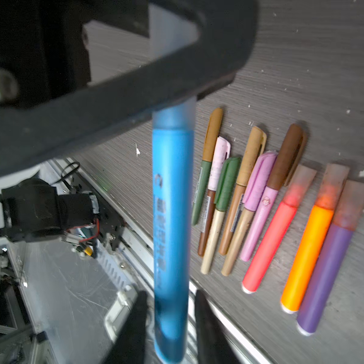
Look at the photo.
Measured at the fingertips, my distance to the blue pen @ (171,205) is 5 cm.
